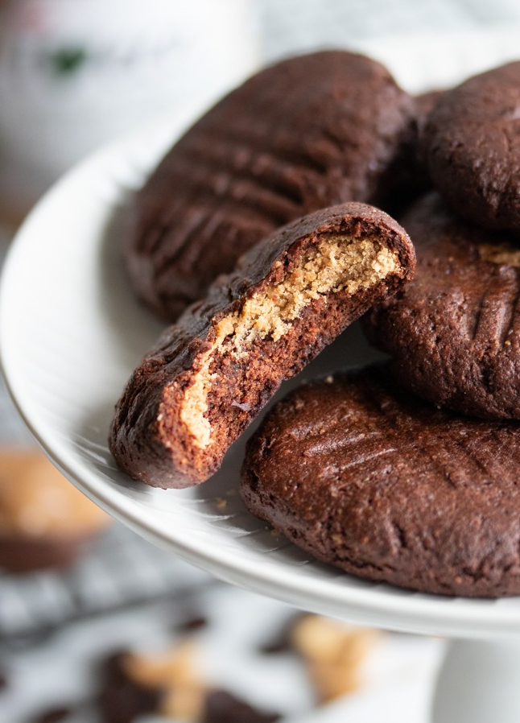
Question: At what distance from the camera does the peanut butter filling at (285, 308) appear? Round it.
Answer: 22 cm

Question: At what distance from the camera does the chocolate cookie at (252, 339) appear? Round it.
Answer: 22 cm

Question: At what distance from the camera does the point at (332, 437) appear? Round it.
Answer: 22 cm

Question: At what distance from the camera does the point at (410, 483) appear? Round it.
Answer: 21 cm

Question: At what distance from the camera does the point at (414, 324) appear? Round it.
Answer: 23 cm

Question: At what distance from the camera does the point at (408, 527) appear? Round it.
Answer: 21 cm

